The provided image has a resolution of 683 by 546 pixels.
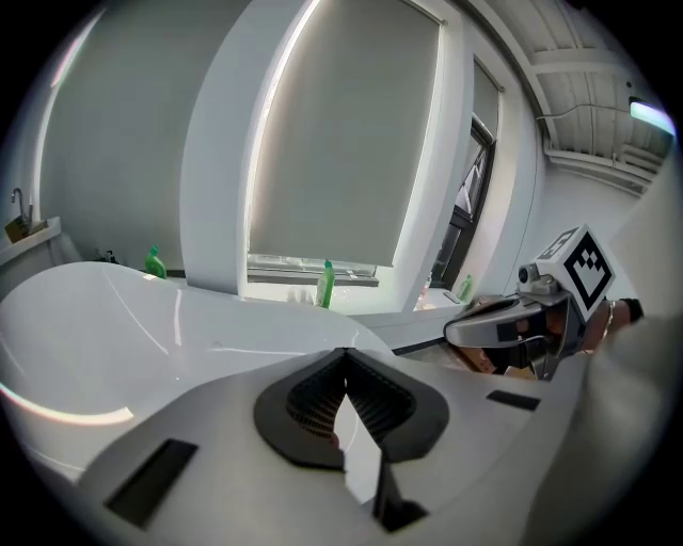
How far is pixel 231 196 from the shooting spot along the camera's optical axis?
1.349 ft

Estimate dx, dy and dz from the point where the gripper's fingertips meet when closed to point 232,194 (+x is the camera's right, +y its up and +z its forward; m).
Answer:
(-0.344, 0.288, 0.300)

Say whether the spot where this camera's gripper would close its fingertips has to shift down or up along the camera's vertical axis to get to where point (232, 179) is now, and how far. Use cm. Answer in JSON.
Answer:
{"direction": "up", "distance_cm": 32.9}

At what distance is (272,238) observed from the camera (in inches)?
26.15

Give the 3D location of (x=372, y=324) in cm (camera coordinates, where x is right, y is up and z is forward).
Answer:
(16.5, -28.8, 82.6)

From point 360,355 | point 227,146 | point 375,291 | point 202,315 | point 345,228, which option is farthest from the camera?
point 375,291

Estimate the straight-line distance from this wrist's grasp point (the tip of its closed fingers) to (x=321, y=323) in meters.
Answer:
0.499

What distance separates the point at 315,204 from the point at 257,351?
2.152 ft

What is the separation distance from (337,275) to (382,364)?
3.044ft

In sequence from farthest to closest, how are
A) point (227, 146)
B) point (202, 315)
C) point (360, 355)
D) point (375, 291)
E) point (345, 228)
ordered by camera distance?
point (375, 291), point (345, 228), point (202, 315), point (227, 146), point (360, 355)

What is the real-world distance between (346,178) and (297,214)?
0.270 m

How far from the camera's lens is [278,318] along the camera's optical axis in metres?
0.540

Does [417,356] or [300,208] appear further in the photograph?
[417,356]

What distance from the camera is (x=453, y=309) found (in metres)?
1.090

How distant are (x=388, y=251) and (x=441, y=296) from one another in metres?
0.716

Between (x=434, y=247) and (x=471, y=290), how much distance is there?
85.0 centimetres

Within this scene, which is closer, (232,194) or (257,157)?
(232,194)

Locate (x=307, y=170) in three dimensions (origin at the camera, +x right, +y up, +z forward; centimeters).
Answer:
(-14.1, 41.7, 59.3)

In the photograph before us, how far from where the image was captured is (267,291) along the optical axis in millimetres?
748

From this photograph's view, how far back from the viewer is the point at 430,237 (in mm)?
706

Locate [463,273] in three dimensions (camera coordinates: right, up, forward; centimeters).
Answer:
(111.1, -2.4, 126.9)

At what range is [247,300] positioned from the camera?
499 millimetres

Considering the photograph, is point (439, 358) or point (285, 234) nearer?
point (285, 234)

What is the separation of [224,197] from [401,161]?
0.791 m

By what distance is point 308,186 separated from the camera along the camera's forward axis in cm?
62.3

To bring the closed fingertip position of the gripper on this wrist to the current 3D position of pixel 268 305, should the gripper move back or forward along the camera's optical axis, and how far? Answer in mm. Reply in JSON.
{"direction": "forward", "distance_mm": 409}

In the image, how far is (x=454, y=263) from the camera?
1.351 meters
